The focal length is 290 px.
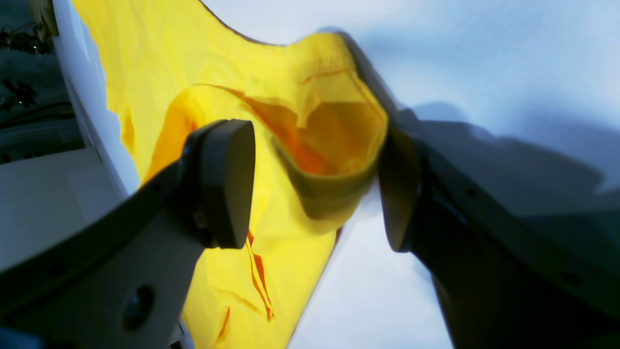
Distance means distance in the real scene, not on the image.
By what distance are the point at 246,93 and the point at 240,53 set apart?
0.078 feet

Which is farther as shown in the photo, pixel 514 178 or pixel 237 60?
pixel 237 60

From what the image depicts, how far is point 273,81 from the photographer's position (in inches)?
6.47

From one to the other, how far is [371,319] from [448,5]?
0.16 metres

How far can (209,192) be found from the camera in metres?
0.08

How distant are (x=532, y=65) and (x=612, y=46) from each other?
17 mm

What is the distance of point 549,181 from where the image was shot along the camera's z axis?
3.56 inches

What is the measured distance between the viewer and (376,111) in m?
0.12

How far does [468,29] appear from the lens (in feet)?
0.31

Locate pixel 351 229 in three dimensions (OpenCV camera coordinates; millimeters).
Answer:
(23, 30, 158)

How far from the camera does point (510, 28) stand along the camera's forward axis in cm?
8.5

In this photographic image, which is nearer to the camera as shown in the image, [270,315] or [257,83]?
[257,83]

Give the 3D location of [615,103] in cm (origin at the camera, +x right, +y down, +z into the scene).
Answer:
(8.0, -1.9, 7.4)

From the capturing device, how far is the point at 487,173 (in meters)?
0.10

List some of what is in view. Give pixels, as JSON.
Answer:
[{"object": "T-shirt", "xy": [328, 153]}]

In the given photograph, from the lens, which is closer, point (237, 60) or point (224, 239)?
point (224, 239)

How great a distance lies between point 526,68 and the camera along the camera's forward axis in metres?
0.09
